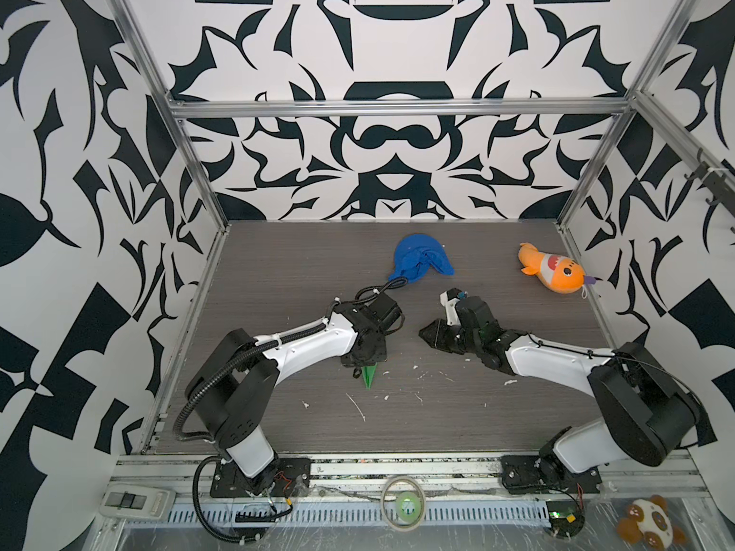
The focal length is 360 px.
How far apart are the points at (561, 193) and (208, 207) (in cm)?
117.7
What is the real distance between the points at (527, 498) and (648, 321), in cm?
52.7
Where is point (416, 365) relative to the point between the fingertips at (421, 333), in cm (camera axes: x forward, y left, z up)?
0.8, 1.2, -8.4
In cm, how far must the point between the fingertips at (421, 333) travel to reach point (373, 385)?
17.2
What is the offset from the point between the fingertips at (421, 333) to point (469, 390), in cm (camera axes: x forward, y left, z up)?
-3.1, -11.2, -13.1
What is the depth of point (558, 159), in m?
1.11
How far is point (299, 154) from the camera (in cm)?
109.0
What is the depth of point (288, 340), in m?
0.52
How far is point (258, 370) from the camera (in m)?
0.45
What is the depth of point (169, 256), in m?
1.00
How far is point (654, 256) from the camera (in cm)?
88.5
